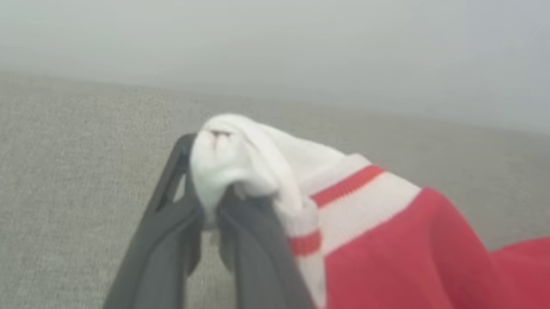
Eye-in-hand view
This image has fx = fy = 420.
In this image, the depth of the spot at pixel [231, 141] is roughly 0.087 m.
Looking through the camera, the spot at pixel [525, 190] is about 0.385 m away.
Between the spot at pixel [163, 3] and the spot at pixel [122, 138], the object deeper in the scene is the spot at pixel [163, 3].
From where the picture was taken, the spot at pixel [549, 35] is about 0.640 m away.
